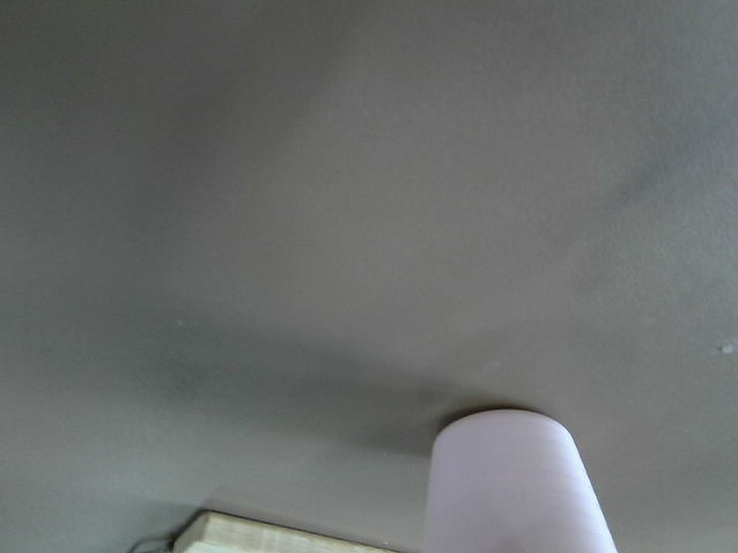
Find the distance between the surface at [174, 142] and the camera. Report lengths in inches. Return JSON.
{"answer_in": 5.2}
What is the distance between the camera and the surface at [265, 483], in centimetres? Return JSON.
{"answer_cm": 26.9}
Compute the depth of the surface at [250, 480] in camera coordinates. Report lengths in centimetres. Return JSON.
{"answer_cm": 26.7}
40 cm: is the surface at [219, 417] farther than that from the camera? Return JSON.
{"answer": false}
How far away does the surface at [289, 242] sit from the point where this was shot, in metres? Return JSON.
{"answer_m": 0.154}
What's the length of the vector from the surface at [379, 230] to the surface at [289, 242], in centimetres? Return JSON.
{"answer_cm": 2.6}
